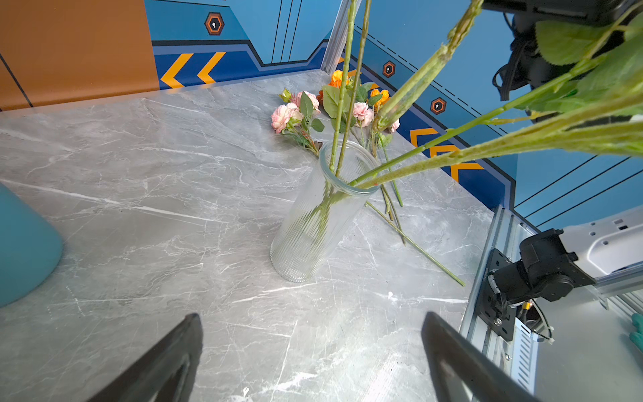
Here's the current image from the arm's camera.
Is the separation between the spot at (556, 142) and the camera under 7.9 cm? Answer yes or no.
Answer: No.
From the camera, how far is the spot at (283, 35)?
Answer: Approx. 66.0 cm.
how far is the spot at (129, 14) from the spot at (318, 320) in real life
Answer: Approx. 57.9 cm.
